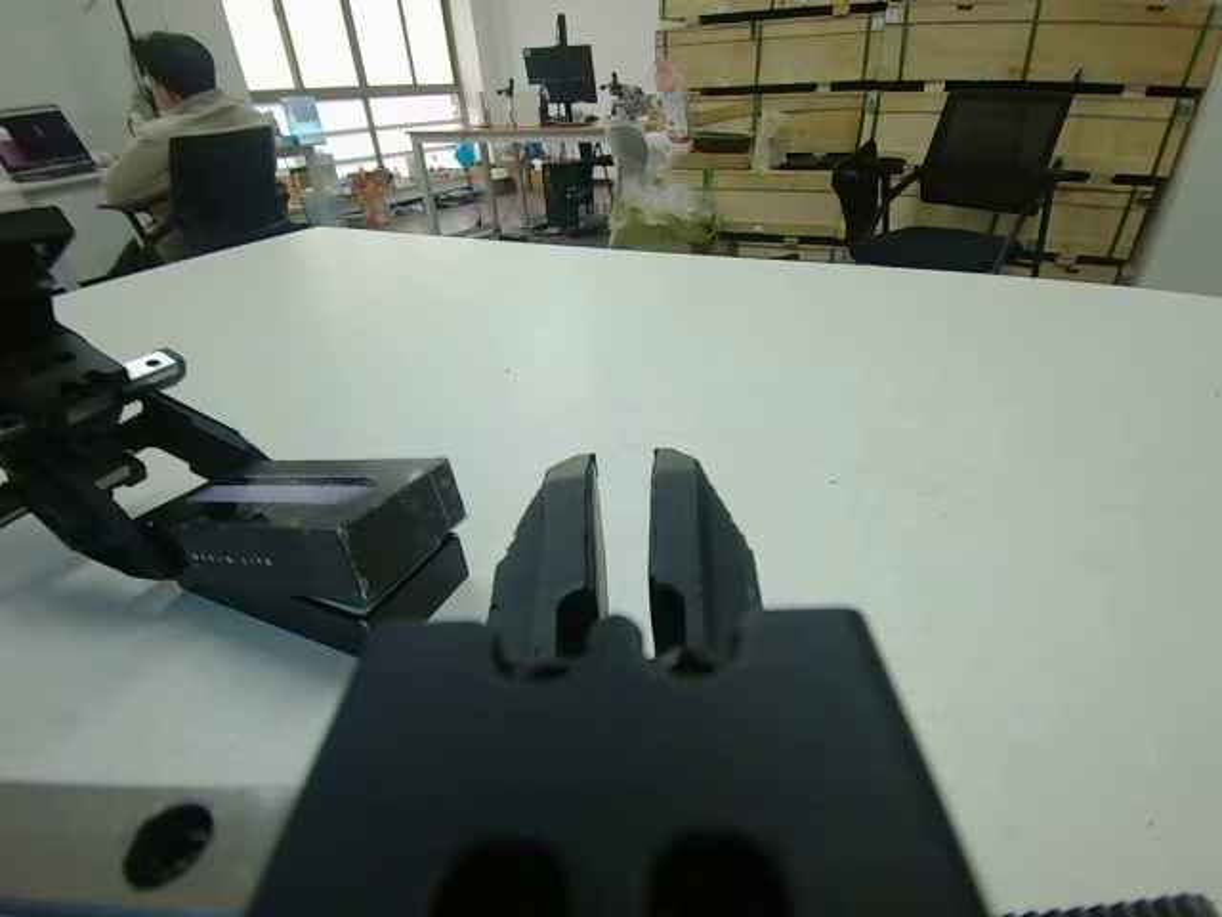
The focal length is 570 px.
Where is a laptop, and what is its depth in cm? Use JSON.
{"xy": [41, 144], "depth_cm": 180.8}
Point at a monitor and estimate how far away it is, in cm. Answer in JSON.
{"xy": [562, 67], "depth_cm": 313.8}
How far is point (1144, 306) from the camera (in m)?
0.469
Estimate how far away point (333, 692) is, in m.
0.183
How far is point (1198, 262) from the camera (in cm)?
183.0
